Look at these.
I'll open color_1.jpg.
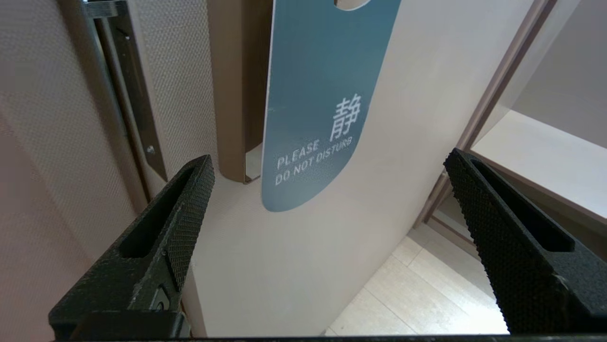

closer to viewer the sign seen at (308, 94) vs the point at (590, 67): sign seen at (308, 94)
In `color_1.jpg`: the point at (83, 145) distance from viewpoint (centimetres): 16.6
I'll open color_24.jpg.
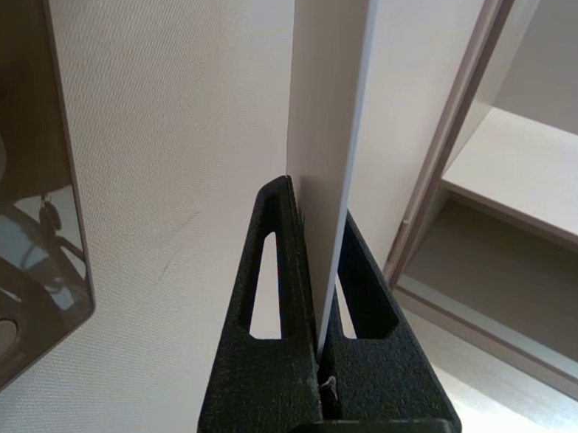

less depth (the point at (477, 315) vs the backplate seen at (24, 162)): backplate seen at (24, 162)
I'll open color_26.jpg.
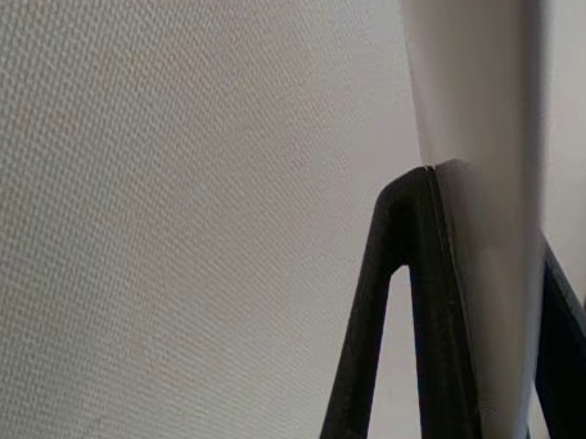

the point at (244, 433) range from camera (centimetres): 24.9
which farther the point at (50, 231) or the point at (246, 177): point at (246, 177)
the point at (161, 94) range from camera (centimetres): 16.8
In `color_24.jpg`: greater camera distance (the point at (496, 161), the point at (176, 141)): point at (496, 161)
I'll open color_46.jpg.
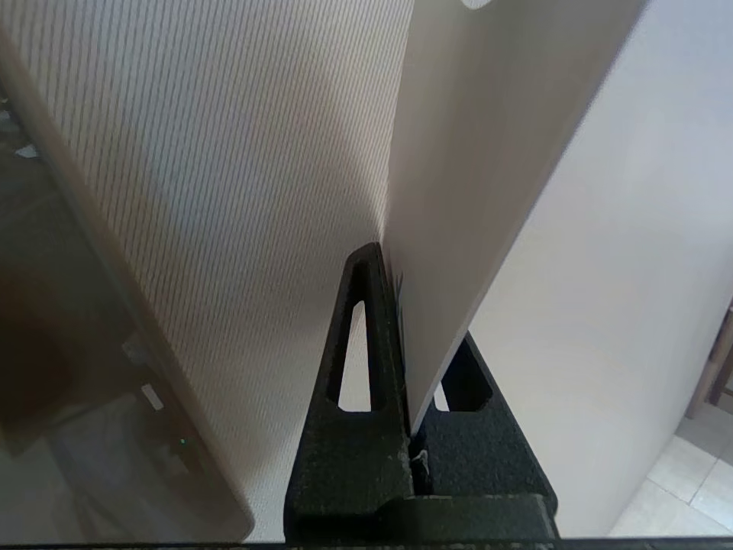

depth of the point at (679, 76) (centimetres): 31.2
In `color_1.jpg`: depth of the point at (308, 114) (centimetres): 16.0
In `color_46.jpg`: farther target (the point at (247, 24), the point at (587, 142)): point at (587, 142)
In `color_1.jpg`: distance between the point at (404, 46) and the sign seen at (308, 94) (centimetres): 23.2
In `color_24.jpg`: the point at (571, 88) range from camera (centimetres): 120.0
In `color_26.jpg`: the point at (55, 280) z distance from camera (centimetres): 15.7
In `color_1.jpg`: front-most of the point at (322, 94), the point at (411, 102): point at (322, 94)
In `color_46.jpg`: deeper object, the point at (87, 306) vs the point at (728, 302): point at (728, 302)
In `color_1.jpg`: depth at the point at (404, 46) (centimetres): 33.1
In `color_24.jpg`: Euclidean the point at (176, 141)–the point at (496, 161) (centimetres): 104.7
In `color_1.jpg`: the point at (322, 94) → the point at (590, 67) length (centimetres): 133.3
